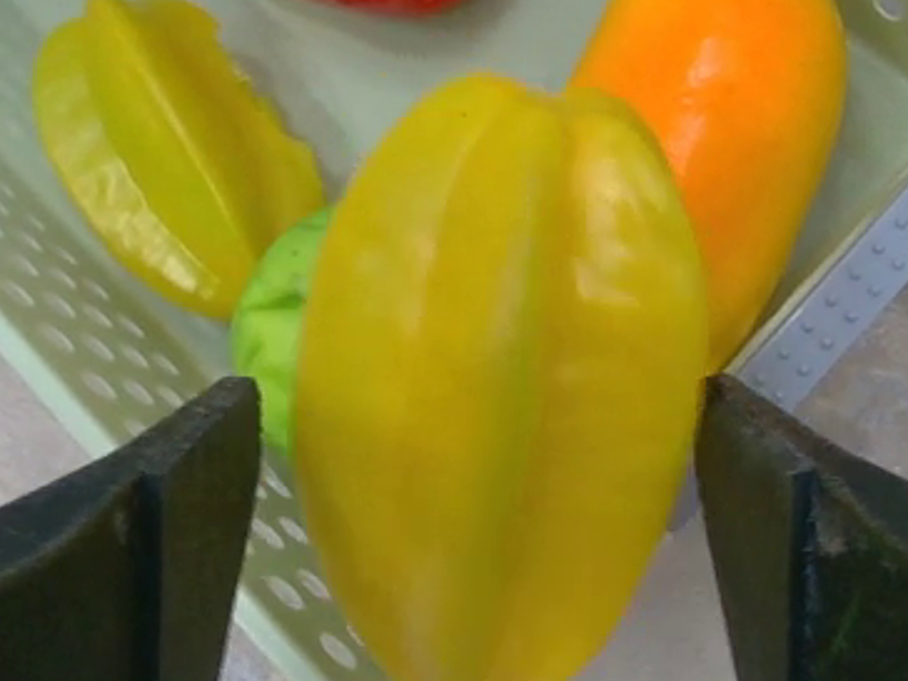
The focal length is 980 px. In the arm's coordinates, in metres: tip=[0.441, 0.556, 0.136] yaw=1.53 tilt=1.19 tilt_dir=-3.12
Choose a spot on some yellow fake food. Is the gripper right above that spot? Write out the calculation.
Yellow fake food: pixel (502, 362)
Going straight down, the gripper lands at: (475, 394)
Gap right in the image ≈ 0.008 m
Gap up in the image ≈ -0.002 m
Image right, in the arm's axes = (cos(yaw), sin(yaw)) = (cos(1.53), sin(1.53)) = (0.041, 0.999)
Image up, in the arm's axes = (-sin(yaw), cos(yaw)) = (-0.999, 0.041)
Move = gap right * image right + gap up * image up = 0.008 * (0.041, 0.999) + (-0.002) * (-0.999, 0.041) = (0.002, 0.008) m
Goal = tip + move = (0.441, 0.556) + (0.002, 0.008) = (0.443, 0.564) m
Length of the move = sqrt(0.002^2 + 0.008^2) = 0.008 m
Lined up (within 0.02 m)? 0.008 < 0.02, so yes
